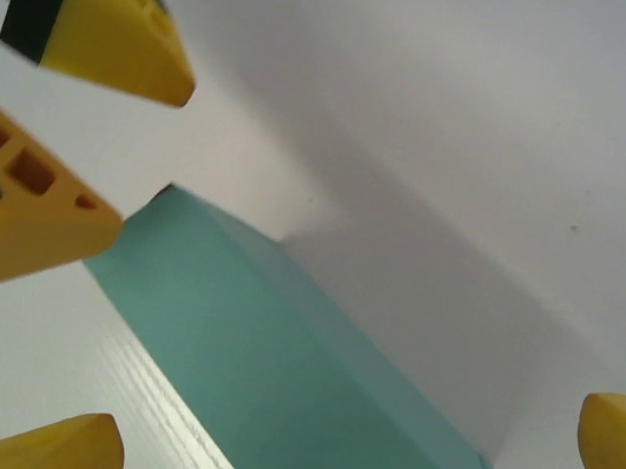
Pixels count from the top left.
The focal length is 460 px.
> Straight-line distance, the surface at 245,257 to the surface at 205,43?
The estimated distance from the surface at 205,43 to the surface at 245,257 is 22.0cm.
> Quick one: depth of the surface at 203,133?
As far as I can tell, the surface at 203,133 is 29.1cm from the camera.
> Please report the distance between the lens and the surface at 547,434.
Relative to the camera, the surface at 547,434 sits at a depth of 19.7cm.
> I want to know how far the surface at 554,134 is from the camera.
Relative to the camera, the surface at 554,134 sits at a depth of 23.1cm.
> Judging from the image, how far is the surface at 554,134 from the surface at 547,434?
Measured point to point, the surface at 554,134 and the surface at 547,434 are 14.6cm apart.
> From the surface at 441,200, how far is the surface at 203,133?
The straight-line distance between the surface at 441,200 and the surface at 203,133 is 15.1cm.
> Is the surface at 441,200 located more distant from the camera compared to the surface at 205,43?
no
